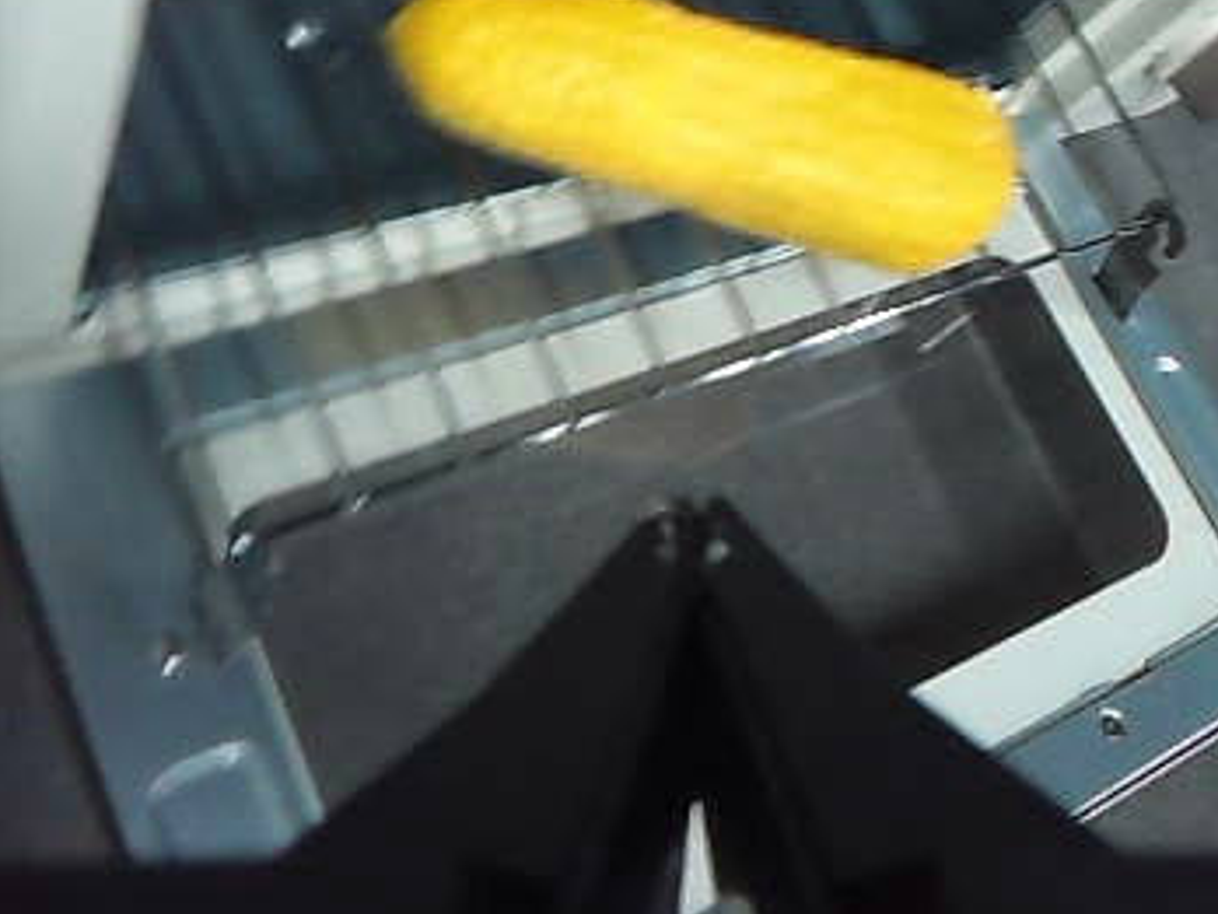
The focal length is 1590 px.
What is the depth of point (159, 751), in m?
0.296
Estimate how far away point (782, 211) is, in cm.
29.8
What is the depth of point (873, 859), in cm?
7.7
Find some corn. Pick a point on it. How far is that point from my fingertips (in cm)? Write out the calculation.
Where the fingertips would meet: at (704, 615), depth ~ 12.3 cm
Corn: at (701, 124), depth ~ 28.3 cm
Ahead = object depth - fingertip depth = 28.3 - 12.3 = 16.0 cm
Right of the fingertips ~ 0.1 cm
Down from the fingertips ~ -4.9 cm
Straight-line distance = sqrt(ahead**2 + right**2 + down**2) = sqrt(16.0**2 + 0.1**2 + (-4.9)**2) = 16.7 cm
